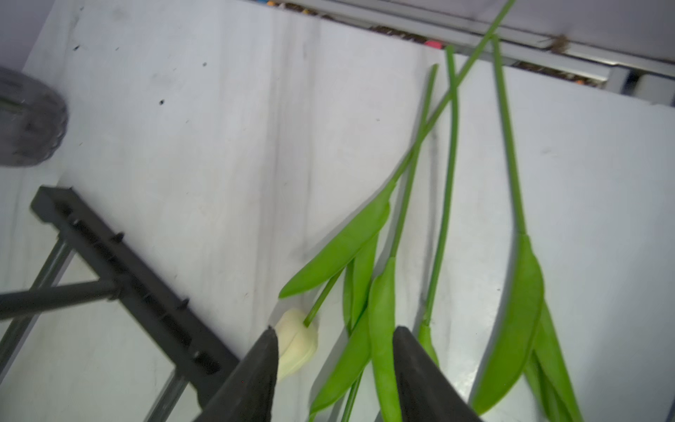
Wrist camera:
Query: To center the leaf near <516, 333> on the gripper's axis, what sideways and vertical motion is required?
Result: Right by 4.4 inches, then down by 1.7 inches.
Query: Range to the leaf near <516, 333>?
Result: 5.7 inches.
